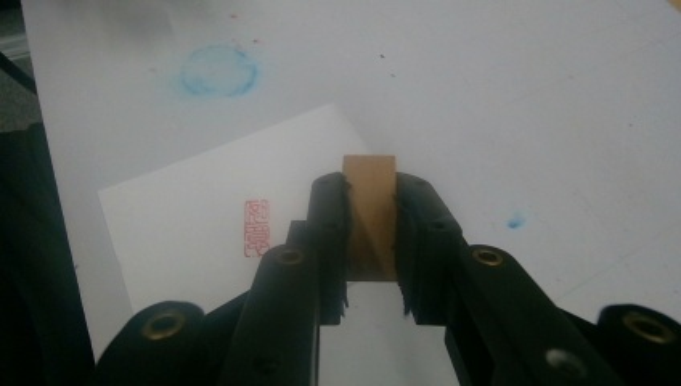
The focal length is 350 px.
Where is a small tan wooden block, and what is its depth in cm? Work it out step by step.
Position in the image: (367, 169)
Edge pixels: (369, 156), (369, 280)
Size in the image = 280 - 156 = 124 px
True size ≈ 3.8 cm
Depth = focal length * true size / size in the image = 350 * 3.8 / 124 = 10.7 cm
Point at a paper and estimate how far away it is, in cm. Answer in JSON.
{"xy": [196, 216], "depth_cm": 18.8}
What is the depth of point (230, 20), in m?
0.249
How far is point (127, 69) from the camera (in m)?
0.223
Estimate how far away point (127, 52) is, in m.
0.229
